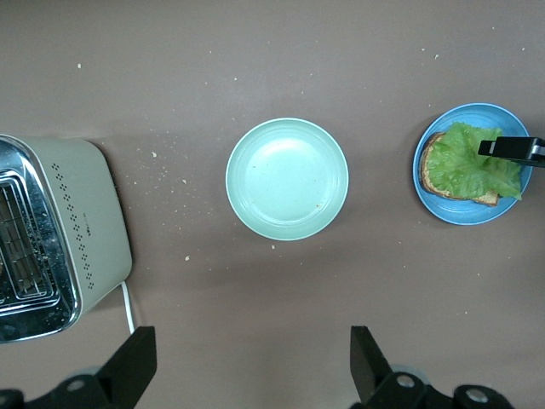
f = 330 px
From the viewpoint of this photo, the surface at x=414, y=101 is 21.2 inches away.
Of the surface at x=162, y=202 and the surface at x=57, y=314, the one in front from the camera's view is the surface at x=57, y=314.
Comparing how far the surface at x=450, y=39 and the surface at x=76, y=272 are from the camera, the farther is the surface at x=450, y=39.
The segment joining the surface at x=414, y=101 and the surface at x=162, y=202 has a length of 17.7 inches.
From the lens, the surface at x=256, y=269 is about 22.9 inches away.
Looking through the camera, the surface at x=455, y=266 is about 23.0 inches away.
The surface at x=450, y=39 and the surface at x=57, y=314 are 27.0 inches apart.
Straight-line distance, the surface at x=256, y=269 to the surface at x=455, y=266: 13.9 inches.
